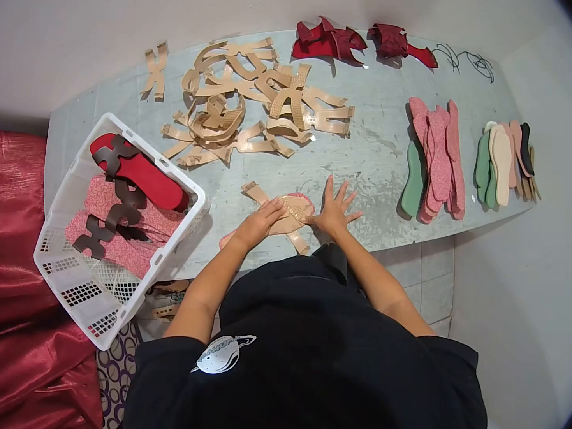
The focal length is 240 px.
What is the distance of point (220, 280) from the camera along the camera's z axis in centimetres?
40.0

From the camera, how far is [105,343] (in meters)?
0.382

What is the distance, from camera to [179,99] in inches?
22.40

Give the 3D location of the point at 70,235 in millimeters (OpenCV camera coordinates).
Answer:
(-441, 42, 344)

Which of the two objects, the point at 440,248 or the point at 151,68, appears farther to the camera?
the point at 440,248

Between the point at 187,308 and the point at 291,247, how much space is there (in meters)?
0.298

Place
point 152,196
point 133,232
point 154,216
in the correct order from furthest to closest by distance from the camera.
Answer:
1. point 133,232
2. point 154,216
3. point 152,196

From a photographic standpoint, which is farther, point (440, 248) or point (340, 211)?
point (440, 248)

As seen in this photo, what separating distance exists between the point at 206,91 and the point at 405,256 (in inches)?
54.49

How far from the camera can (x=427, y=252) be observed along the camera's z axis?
1.349 metres

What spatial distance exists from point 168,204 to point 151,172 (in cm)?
8.1

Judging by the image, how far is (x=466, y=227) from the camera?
1.972ft

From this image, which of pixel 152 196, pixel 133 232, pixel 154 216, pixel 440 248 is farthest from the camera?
pixel 440 248

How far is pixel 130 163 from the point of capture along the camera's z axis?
0.410 meters

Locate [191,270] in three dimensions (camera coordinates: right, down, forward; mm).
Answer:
(-234, 140, 557)

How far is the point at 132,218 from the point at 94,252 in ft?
0.414

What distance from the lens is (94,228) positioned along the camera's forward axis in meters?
0.382

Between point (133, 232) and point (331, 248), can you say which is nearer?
point (331, 248)

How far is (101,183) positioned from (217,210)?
28.4 centimetres

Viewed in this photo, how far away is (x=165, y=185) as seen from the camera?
42.8 cm

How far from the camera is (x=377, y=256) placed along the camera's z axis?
1377mm

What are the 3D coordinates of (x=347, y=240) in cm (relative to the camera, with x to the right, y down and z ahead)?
(11.8, 4.9, 44.7)

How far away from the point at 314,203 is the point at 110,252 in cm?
49.0
